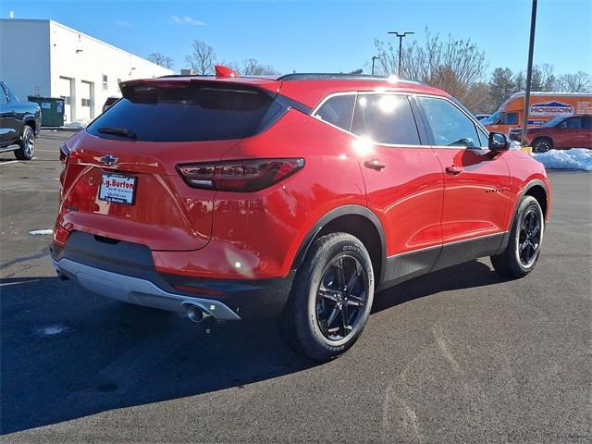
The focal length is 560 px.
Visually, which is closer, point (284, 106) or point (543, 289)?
point (284, 106)

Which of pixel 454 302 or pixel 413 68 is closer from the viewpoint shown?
pixel 454 302

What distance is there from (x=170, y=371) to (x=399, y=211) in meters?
1.89

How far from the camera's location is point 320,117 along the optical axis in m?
3.59

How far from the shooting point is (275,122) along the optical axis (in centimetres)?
330

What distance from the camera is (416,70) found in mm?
34094

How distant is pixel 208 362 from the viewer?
11.9 ft

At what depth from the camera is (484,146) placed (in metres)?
5.12

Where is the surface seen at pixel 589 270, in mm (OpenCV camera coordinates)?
(3182, 526, 6051)

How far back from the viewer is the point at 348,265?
148 inches

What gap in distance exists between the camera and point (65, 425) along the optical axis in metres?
2.86

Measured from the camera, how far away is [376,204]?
377 cm

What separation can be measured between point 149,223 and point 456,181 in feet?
8.38

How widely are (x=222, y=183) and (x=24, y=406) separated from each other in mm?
1615

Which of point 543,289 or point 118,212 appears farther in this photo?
point 543,289

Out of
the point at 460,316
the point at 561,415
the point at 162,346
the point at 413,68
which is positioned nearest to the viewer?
the point at 561,415

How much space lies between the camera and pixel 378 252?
3.96 meters

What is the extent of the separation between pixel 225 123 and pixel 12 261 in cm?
362

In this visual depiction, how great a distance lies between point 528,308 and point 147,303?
3265 mm

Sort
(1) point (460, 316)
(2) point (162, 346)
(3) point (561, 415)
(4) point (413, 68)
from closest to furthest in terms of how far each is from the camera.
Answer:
1. (3) point (561, 415)
2. (2) point (162, 346)
3. (1) point (460, 316)
4. (4) point (413, 68)

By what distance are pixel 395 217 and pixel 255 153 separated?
4.33 ft

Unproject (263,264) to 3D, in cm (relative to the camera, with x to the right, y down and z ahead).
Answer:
(-19, 24, 316)

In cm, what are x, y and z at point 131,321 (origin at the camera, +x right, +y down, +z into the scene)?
(-126, 76, 428)
